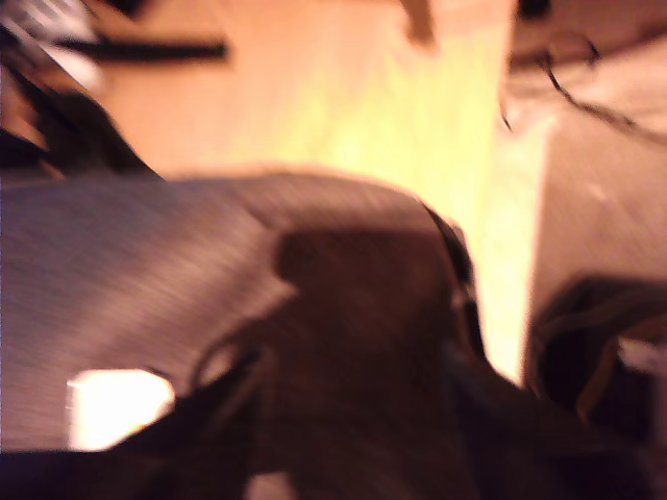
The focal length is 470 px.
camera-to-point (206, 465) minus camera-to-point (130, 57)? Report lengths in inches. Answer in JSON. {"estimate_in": -15.7}
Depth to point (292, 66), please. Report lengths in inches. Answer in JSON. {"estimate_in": 17.2}
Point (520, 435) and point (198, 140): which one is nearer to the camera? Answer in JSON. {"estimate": "point (520, 435)"}
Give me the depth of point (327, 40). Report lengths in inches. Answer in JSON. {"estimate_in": 17.1}
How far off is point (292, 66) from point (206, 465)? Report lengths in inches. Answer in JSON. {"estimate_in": 16.1}
